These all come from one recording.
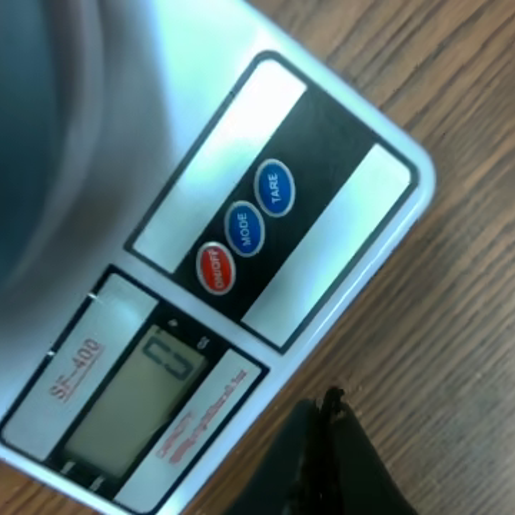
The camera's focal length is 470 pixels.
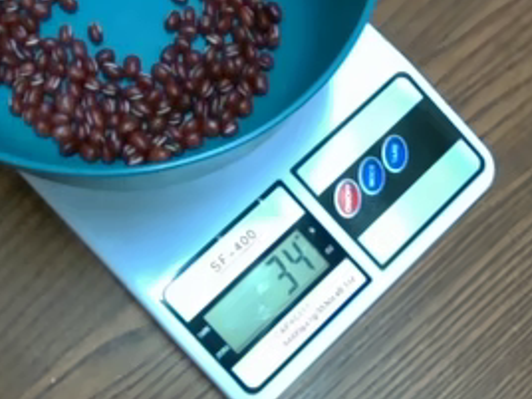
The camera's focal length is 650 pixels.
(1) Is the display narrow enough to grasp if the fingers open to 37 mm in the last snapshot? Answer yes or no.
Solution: Yes.
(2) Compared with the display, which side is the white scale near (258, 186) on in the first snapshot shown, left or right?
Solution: Right.
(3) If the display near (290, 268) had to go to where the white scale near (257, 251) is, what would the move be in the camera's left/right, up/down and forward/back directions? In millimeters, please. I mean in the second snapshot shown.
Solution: Left 13 mm, up 7 mm, back 1 mm.
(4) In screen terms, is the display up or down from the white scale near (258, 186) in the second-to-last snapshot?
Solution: Down.
